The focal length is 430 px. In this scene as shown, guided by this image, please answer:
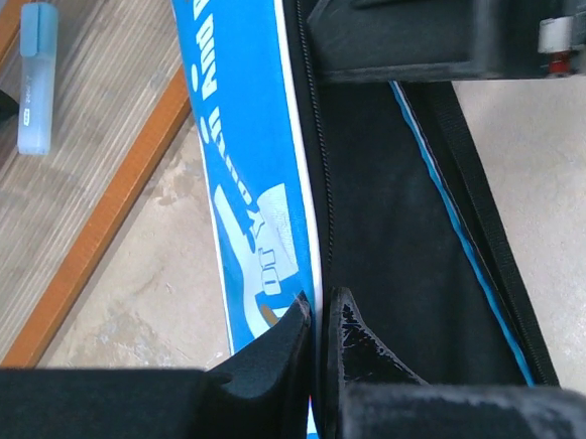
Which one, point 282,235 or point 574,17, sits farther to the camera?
point 282,235

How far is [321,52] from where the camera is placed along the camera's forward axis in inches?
5.91

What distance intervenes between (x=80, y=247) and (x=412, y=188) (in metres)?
0.25

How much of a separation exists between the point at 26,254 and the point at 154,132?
15.8 centimetres

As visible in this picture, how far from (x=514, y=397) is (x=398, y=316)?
26.2 centimetres

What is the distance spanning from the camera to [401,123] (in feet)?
0.94

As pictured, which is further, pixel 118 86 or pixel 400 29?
pixel 118 86

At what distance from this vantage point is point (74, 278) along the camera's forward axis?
346 mm

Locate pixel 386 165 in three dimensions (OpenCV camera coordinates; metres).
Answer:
(0.064, -0.036, 0.288)

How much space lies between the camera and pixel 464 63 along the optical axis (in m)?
0.11

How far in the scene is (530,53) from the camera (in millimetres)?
114

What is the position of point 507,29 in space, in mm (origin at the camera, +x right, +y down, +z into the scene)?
(55, -49, 105)

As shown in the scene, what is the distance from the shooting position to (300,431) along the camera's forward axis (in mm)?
93

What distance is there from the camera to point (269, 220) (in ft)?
0.51

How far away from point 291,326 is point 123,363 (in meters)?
0.29

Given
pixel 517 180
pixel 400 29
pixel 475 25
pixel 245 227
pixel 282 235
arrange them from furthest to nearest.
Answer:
pixel 517 180
pixel 245 227
pixel 282 235
pixel 400 29
pixel 475 25

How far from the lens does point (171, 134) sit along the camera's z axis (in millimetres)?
339

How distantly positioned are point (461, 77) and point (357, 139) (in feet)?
0.58

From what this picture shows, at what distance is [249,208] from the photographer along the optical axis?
169mm

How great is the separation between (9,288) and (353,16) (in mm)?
376

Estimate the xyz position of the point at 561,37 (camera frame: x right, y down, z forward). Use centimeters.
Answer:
(7.5, -5.2, 11.3)

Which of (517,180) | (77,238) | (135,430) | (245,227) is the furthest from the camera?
(77,238)

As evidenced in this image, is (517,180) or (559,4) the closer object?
(559,4)
